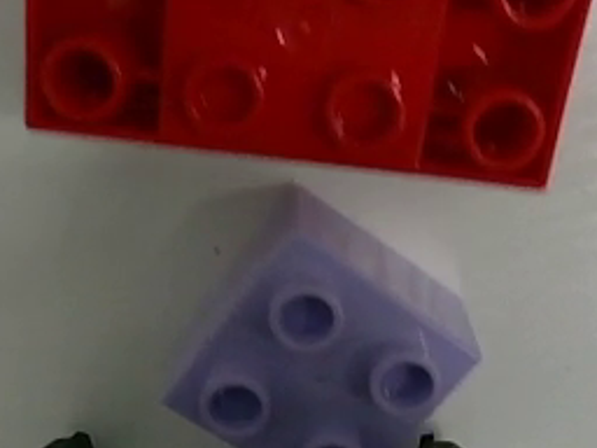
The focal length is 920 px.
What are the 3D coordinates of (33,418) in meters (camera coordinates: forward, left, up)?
(0.145, 0.043, -0.032)

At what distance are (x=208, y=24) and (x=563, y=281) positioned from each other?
65 millimetres

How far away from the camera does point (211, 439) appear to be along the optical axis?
146 mm

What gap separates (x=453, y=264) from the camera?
0.135 metres

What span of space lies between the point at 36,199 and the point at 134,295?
0.020 meters

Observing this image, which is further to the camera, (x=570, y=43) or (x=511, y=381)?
(x=511, y=381)

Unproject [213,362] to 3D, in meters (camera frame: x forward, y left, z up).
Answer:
(0.121, 0.011, -0.019)

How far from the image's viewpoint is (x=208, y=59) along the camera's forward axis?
0.105m

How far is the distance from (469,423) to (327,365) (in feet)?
0.118

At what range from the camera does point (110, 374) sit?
0.142 m

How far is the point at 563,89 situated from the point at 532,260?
3.4 cm

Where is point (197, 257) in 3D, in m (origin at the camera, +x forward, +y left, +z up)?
(0.136, 0.015, -0.005)

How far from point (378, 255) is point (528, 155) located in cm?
2.8

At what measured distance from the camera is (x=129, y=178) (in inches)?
5.19

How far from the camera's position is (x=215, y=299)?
134 millimetres

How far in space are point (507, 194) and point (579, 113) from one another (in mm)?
14

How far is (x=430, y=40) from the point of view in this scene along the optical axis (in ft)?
0.348

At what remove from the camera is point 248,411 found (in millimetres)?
122

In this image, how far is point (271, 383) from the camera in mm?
121

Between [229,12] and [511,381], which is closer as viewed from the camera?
[229,12]

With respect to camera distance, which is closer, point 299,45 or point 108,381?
point 299,45
